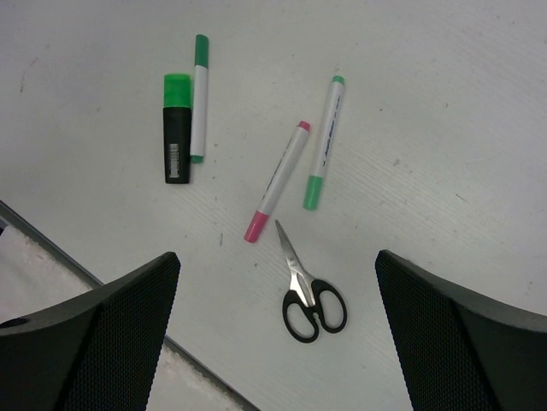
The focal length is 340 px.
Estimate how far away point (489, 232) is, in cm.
29.1
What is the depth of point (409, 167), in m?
0.301
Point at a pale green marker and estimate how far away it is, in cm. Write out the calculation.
Location: (335, 96)
Endpoints: (309, 209), (339, 76)
Apparent size = √((339 − 309)² + (209 − 76)²) = 136 px
True size ≈ 12.3 cm
Depth = focal length × true size ÷ apparent size = 340 × 12.3 ÷ 136 = 30.8 cm
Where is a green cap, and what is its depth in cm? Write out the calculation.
Location: (177, 85)
Endpoints: (177, 74), (177, 106)
Apparent size = 106 − 74 = 32 px
True size ≈ 3.1 cm
Depth = focal length × true size ÷ apparent size = 340 × 3.1 ÷ 32 = 32.9 cm
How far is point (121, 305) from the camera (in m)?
0.095
